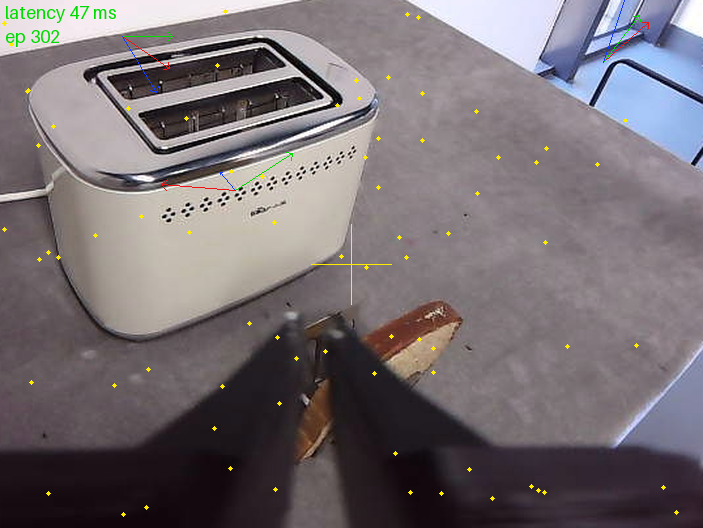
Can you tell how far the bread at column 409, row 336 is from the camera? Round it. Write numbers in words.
thirty-seven centimetres
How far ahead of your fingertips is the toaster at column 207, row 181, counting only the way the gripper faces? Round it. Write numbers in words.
twenty-six centimetres
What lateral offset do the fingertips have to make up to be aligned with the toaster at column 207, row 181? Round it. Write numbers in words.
left seven centimetres
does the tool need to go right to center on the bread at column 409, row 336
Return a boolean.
true
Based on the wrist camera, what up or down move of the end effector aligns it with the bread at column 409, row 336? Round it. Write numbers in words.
down thirteen centimetres
